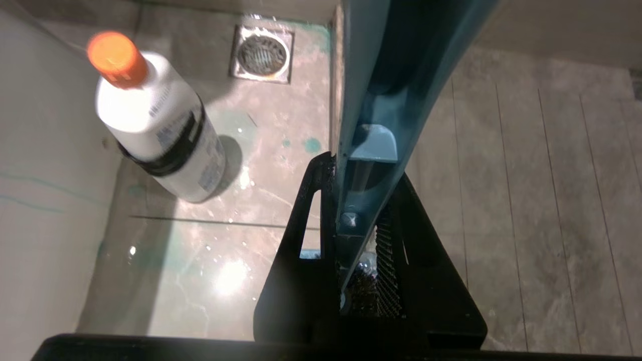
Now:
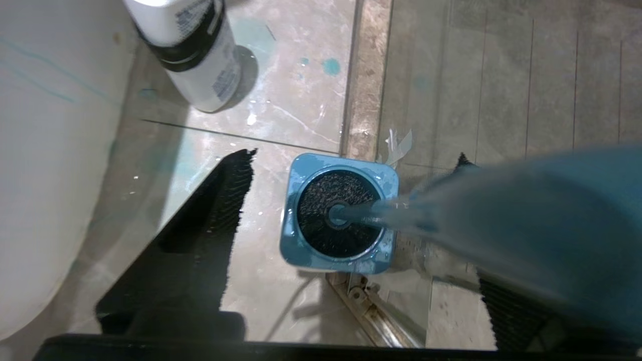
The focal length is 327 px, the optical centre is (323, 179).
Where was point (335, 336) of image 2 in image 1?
out of view
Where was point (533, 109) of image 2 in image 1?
[510, 165]
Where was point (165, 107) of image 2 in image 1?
[153, 201]
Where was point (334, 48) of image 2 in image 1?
[314, 128]
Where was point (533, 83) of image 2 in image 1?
[507, 141]
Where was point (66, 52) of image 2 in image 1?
[55, 166]
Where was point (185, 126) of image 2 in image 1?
[174, 218]
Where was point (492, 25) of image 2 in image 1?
[459, 91]
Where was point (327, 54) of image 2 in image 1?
[307, 134]
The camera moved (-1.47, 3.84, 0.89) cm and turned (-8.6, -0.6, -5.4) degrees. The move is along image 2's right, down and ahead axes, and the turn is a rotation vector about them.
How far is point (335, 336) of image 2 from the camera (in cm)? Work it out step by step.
In image 1: out of view, so can't triangulate
Depth ≈ 43.0 cm
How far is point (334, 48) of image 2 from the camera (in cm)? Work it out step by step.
In image 1: (314, 128)
Lens distortion: small
With the camera's turn undone = (314, 128) rotated by (8.6, 0.6, 5.4) degrees = (325, 76)
Shift in y = 76 − 48 = 28 px
Pixels from centre = 76 − 179 = -103 px
Depth = (focal length × move down − pixels from centre × move ahead) / shift = (327 × 3.84 − (-103) × 0.89) / 28 = (1255.68 − (-91.67)) / 28 = 1347.35 / 28 = 48.1 cm
